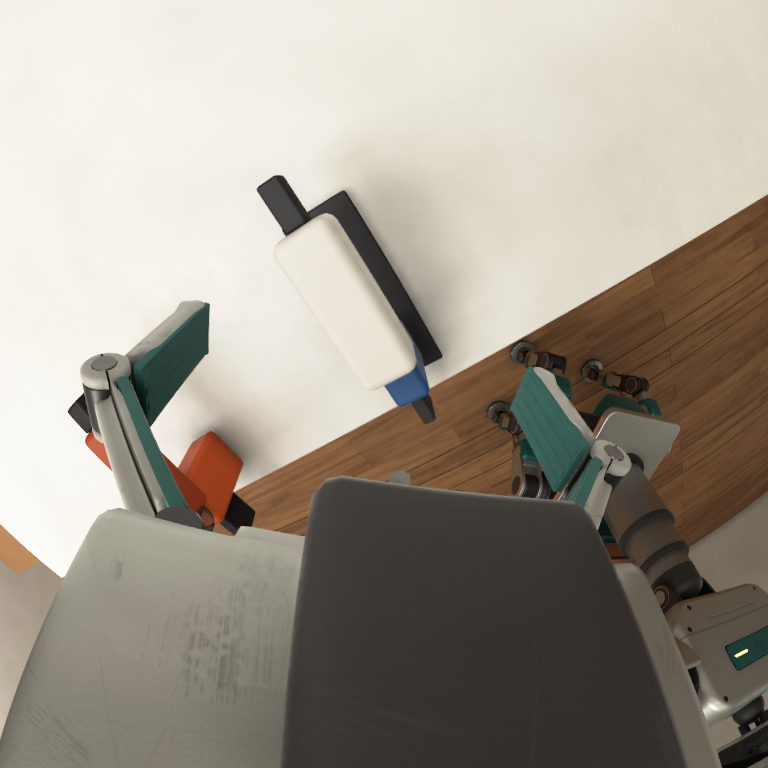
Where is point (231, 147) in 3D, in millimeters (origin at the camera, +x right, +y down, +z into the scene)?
(-153, -237, 330)

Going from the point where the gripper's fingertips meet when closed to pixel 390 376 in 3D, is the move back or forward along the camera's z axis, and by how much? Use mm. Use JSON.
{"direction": "forward", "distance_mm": 150}

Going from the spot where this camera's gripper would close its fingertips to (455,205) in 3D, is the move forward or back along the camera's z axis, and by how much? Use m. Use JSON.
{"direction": "forward", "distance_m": 0.197}

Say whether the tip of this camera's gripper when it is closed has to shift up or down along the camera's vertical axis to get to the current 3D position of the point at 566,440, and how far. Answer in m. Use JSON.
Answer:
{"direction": "down", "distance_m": 0.033}

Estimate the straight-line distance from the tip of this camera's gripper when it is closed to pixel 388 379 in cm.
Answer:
15.2

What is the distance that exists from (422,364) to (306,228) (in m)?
0.193

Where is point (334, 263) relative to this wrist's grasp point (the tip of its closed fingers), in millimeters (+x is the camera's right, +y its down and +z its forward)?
(-30, -75, 104)

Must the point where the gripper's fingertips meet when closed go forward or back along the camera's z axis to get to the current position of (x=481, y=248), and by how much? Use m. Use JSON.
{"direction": "forward", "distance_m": 0.219}

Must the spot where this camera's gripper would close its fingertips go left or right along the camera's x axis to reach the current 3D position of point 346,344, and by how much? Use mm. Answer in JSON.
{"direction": "left", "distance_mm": 23}

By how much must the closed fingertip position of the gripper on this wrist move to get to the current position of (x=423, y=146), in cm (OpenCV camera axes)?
(4.5, -21.9, 16.6)

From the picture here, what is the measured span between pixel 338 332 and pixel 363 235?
0.433 feet

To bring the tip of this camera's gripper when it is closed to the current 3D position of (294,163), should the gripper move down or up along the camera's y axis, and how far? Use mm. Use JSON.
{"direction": "up", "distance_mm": 205}

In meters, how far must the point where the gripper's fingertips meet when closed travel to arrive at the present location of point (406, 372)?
0.153

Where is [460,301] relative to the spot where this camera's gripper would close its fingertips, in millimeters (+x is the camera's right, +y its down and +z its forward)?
(89, -78, 248)

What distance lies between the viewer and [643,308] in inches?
51.49

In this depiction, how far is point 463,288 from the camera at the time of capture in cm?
41.3

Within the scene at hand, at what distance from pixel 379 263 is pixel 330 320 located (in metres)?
0.125

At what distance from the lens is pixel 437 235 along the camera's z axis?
1.261 ft

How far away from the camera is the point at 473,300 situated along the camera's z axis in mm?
420

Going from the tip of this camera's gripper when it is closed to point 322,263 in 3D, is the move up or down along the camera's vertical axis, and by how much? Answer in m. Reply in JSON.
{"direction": "up", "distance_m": 0.075}
